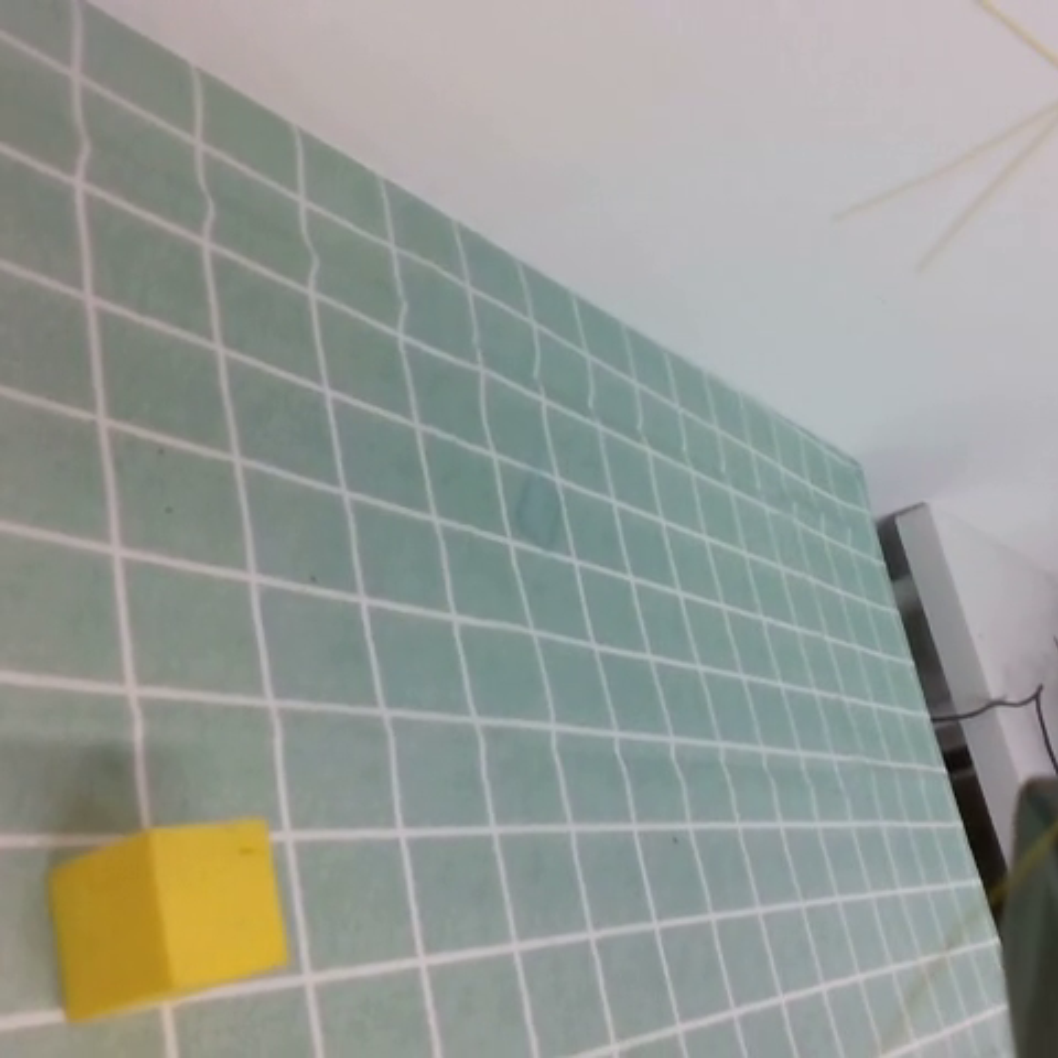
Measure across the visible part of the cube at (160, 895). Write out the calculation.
True size ≈ 3.9 cm
Edges: (146, 832), (183, 993)
Size in the image = sqrt((183 - 146)^2 + (993 - 832)^2) = 165 px
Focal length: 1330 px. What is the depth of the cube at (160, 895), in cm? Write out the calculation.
Distance = focal length * true size / size in the image = 1330 * 3.9 / 165 = 31.4 cm
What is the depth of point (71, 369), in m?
0.427
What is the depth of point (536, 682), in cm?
56.0
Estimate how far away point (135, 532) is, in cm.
42.3
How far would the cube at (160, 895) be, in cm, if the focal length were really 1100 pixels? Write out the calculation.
Distance = focal length * true size / size in the image = 1100 * 3.9 / 165 = 26.0 cm
